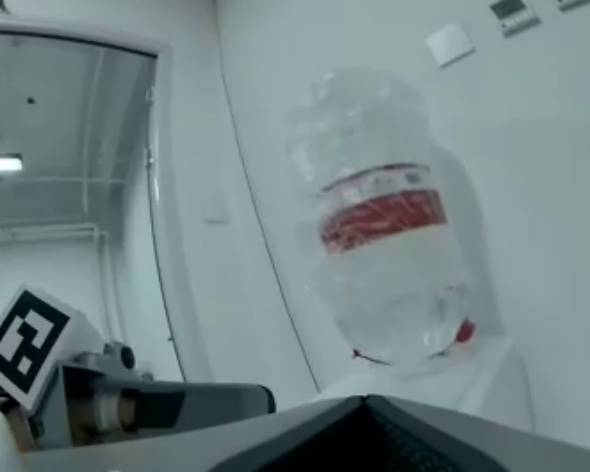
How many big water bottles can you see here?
There is one big water bottle.

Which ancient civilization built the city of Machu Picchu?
The Inca

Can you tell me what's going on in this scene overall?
A large clear bottle with a red band sits on a white base against a pale wall. To the left, an opening shows another room with a lit ceiling light, and dark equipment with a black and white printed marker fills the lower part of the view.

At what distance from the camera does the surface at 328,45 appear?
The surface at 328,45 sits about 75.7 cm away.

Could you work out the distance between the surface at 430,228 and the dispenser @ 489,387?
Somewhere around 23.7 cm.

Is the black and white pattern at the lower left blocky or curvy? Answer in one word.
Blocky

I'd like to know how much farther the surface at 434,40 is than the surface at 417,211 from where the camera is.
The surface at 434,40 is farther by 15.6 cm.

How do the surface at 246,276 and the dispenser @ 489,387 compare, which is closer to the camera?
Closer: the dispenser @ 489,387

